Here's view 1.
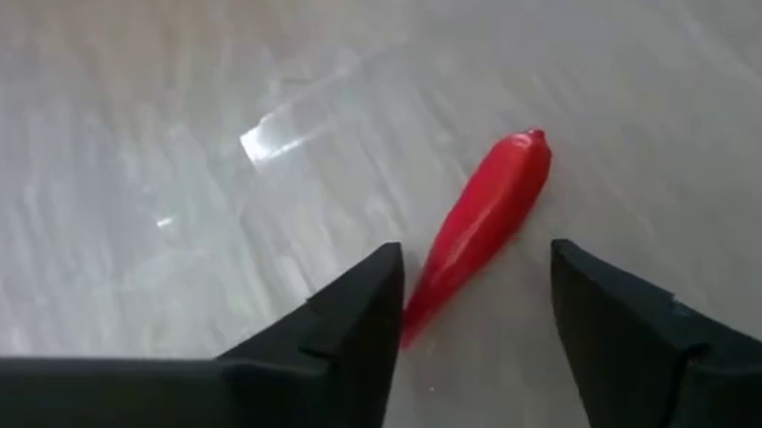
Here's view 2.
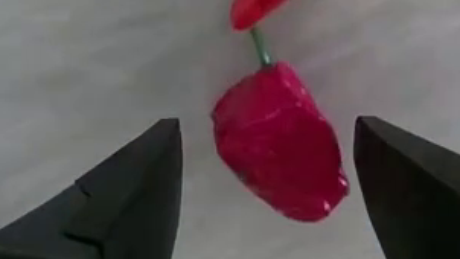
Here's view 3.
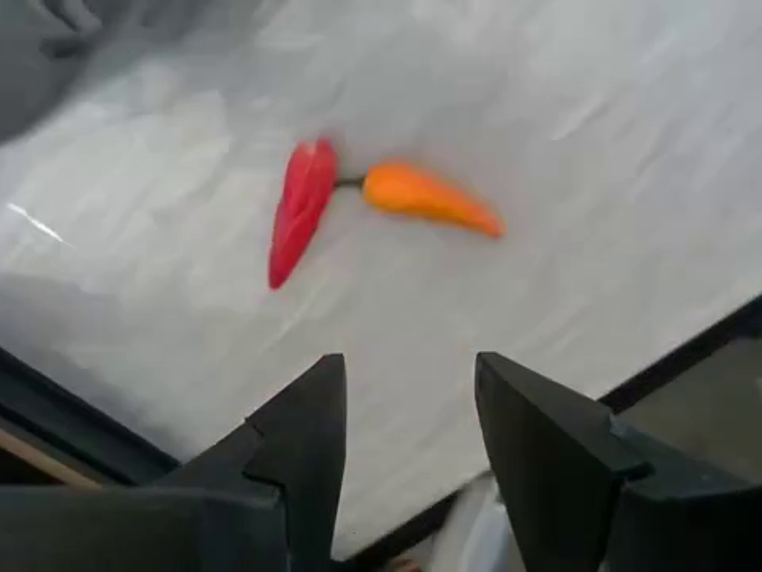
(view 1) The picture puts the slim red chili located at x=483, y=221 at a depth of 9 centimetres.
